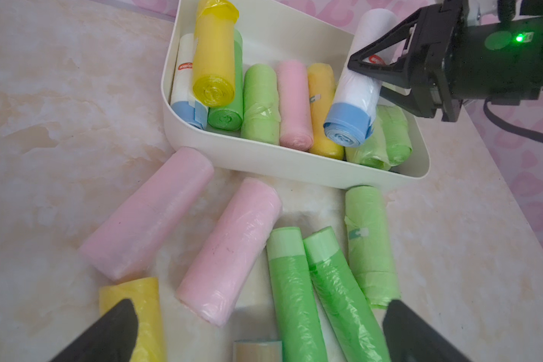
### Which way should you move, and how far in each direction, so you point directly at the light green roll at (352, 320)?
A. 9.4 centimeters to the right, then 15.5 centimeters down
B. 9.4 centimeters to the left, then 15.5 centimeters up
C. 9.4 centimeters to the right, then 15.5 centimeters up
D. 9.4 centimeters to the left, then 15.5 centimeters down
A. 9.4 centimeters to the right, then 15.5 centimeters down

### How far would the fingers have to move in a straight line to touch the storage box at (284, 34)?
A. 19.2 centimeters
B. 41.9 centimeters
B. 41.9 centimeters

### How much does the wrist need to advance for the fingertips to be even with the light green roll at (352, 320)?
A. 4.6 centimeters
B. 10.2 centimeters
B. 10.2 centimeters

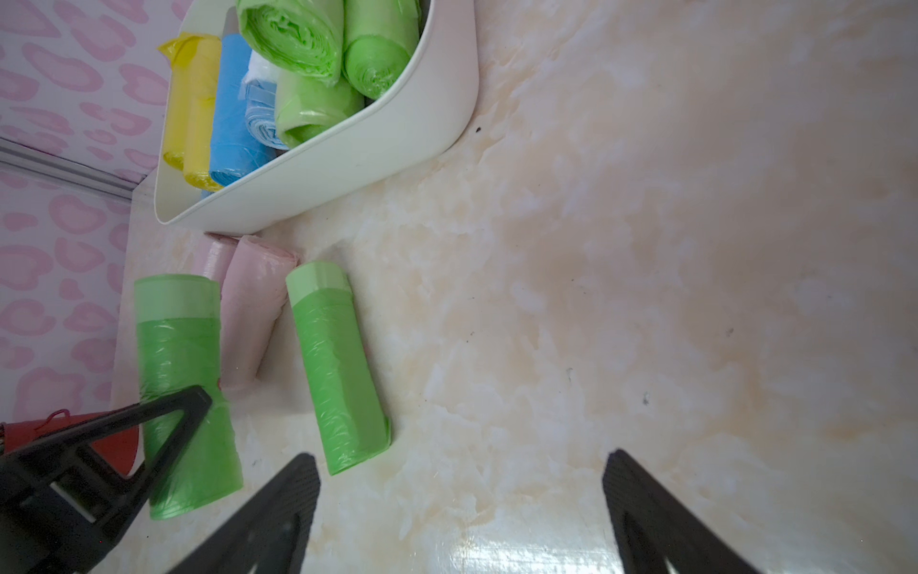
### Which way should you move, and how far in each direction, so you point directly at the longer bright green roll at (294, 30)?
A. 9.3 centimeters to the left, then 12.9 centimeters up
B. 9.3 centimeters to the right, then 12.9 centimeters down
C. 9.3 centimeters to the left, then 12.9 centimeters down
D. 9.3 centimeters to the right, then 12.9 centimeters up
A. 9.3 centimeters to the left, then 12.9 centimeters up

### How much does the wrist need to advance for the fingertips to be even with the longer bright green roll at (294, 30)?
A. 6.2 centimeters
B. 10.0 centimeters
C. 3.8 centimeters
D. 16.2 centimeters
D. 16.2 centimeters

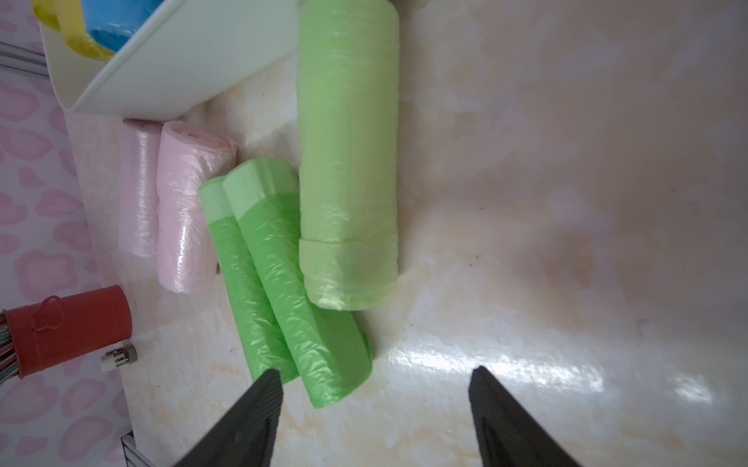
### Which way should you move, and how far in each direction, so you point directly at the pale green roll at (349, 46)?
A. 1.1 centimeters to the left, then 10.5 centimeters down
B. 1.1 centimeters to the left, then 10.5 centimeters up
B. 1.1 centimeters to the left, then 10.5 centimeters up

### How much does the wrist need to advance for the fingertips to be even with the pale green roll at (349, 46)?
A. 30.4 centimeters
B. 62.1 centimeters
C. 14.8 centimeters
D. 7.3 centimeters
D. 7.3 centimeters

